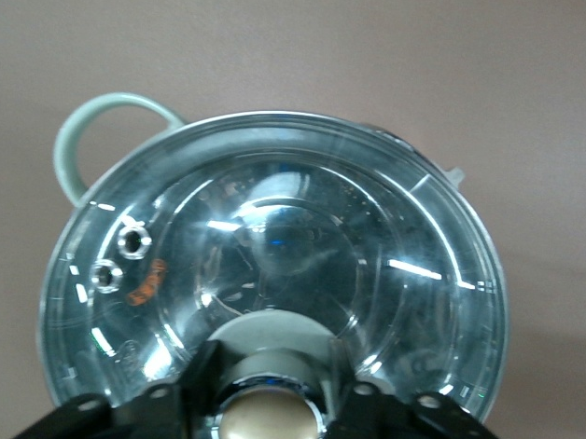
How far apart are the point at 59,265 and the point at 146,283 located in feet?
0.14

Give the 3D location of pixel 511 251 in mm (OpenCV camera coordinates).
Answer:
(201, 29, 327)

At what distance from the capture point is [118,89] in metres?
0.30

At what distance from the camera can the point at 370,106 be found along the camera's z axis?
0.30 m

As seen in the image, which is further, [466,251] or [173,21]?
[173,21]

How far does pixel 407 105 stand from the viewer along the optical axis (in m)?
0.30

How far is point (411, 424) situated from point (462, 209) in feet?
0.33

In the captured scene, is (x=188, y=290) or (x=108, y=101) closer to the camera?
(x=108, y=101)

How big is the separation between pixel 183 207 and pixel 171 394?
0.10 meters

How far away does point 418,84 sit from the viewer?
0.980 feet

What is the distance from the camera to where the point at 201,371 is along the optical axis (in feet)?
0.43

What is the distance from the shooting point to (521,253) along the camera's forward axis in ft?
1.07

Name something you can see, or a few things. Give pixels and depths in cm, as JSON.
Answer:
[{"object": "brass-coloured knob", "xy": [268, 418], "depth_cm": 12.5}]

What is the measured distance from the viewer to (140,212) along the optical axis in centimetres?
17.8

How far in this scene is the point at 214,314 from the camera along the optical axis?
0.639 ft

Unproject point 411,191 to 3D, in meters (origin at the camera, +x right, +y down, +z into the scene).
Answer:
(0.057, -0.013, 0.171)

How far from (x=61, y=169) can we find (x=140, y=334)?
9.6 centimetres

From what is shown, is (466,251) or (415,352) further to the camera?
(415,352)
